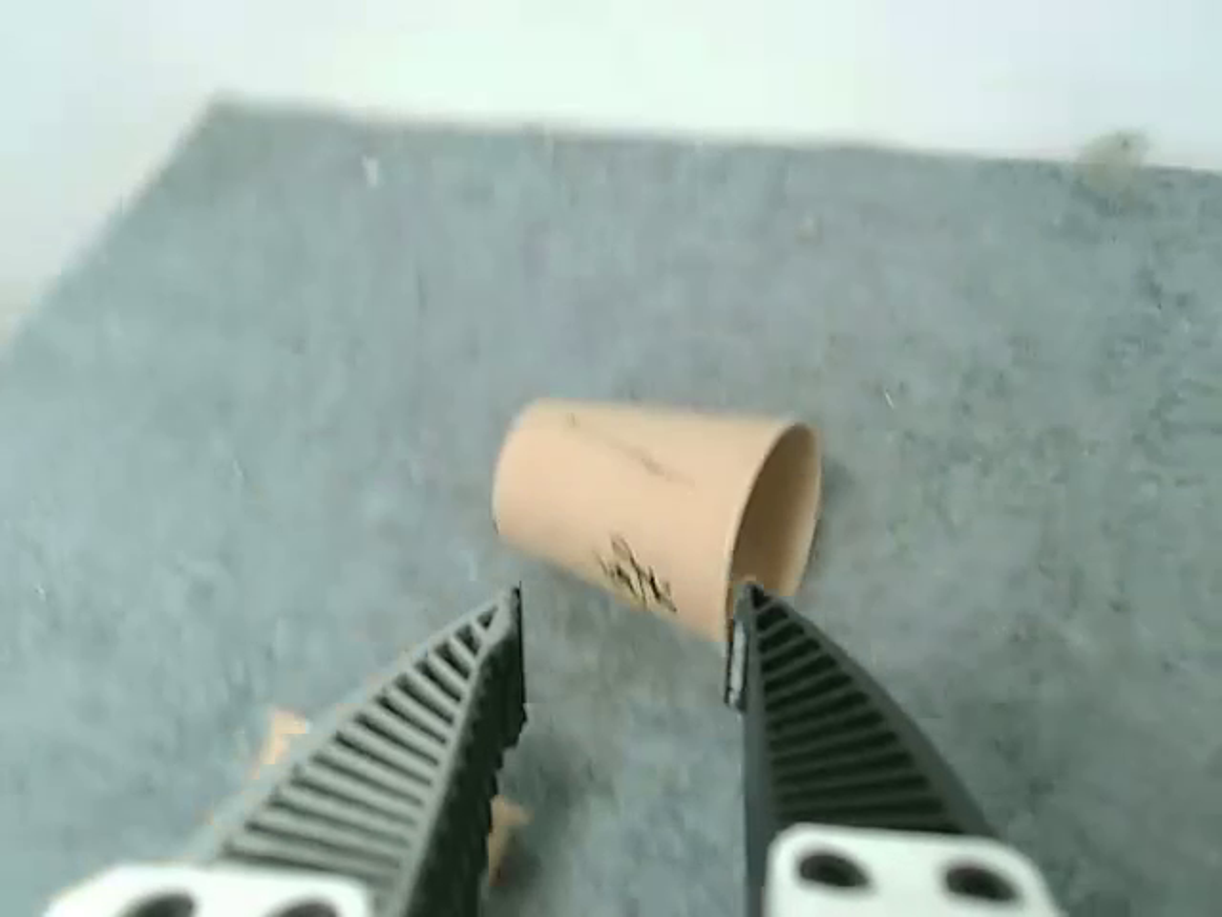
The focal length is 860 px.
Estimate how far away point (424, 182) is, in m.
0.417
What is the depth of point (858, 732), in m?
0.096
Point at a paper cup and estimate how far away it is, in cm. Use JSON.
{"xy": [650, 501], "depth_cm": 23.7}
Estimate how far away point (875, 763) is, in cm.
9.2
